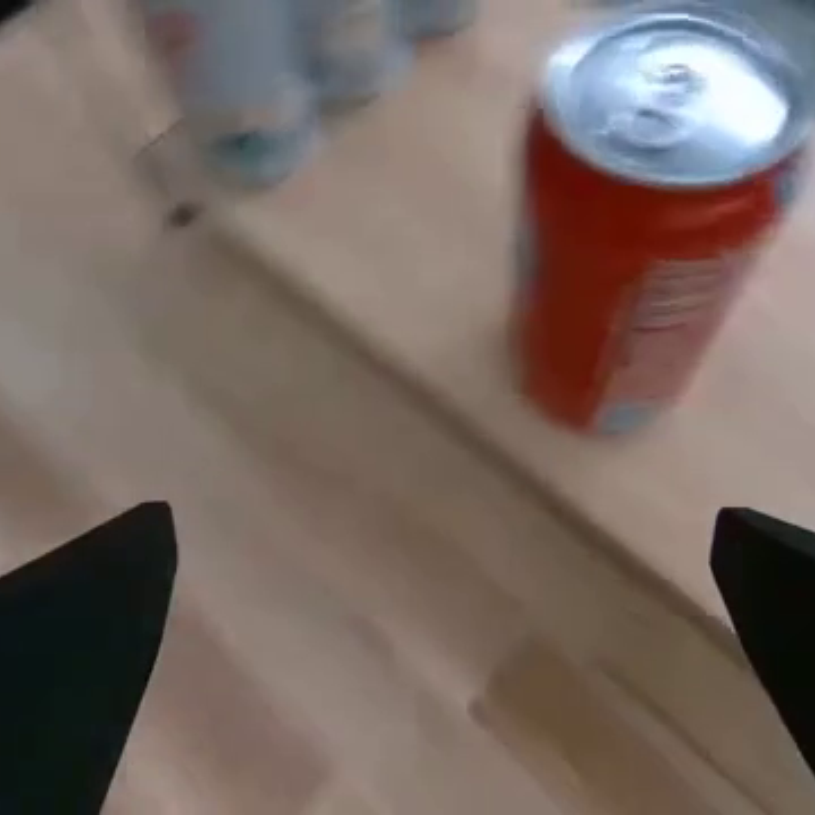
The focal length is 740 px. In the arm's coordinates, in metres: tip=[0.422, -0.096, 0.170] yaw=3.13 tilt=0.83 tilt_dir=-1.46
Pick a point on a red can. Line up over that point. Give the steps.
Red can: at (650, 227)
Spot straight below the gripper: (490, 676)
Offset right in the picture ≈ 0.041 m
Offset up in the picture ≈ 0.074 m
Picture right, in the arm's axes = (cos(yaw), sin(yaw)) = (cos(3.13), sin(3.13)) = (-1.000, 0.012)
Picture up, in the arm's axes = (-sin(yaw), cos(yaw)) = (-0.012, -1.000)
Move = offset right * picture right + offset up * picture up = 0.041 * (-1.000, 0.012) + 0.074 * (-0.012, -1.000) = (-0.042, -0.074) m
Target = tip + move = (0.422, -0.096) + (-0.042, -0.074) = (0.380, -0.170) m
Length of the move = sqrt((-0.042)^2 + (-0.074)^2) = 0.085 m
Lined up before moving (within 0.02 m)? 0.085 >= 0.02, so no
